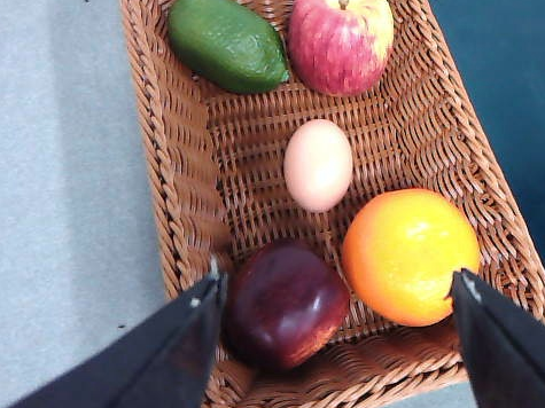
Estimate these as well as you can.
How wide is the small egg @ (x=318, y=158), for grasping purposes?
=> My estimate is 4.2 cm.
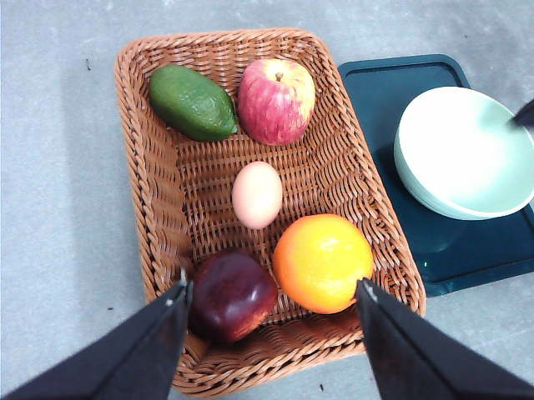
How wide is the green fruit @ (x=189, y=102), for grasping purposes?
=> My estimate is 5.2 cm.
